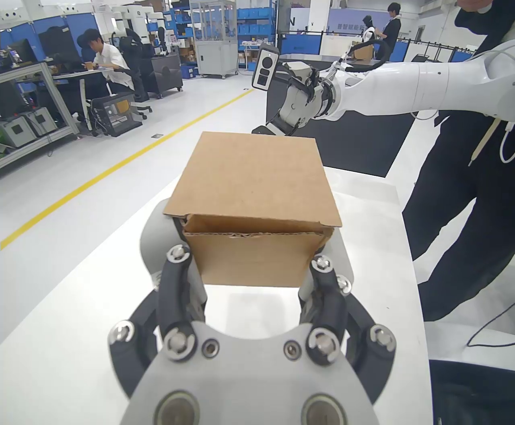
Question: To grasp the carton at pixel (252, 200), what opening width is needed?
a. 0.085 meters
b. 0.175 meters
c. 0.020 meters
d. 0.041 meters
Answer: a

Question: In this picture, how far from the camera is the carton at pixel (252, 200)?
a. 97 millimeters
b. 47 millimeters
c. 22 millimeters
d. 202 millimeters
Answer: a

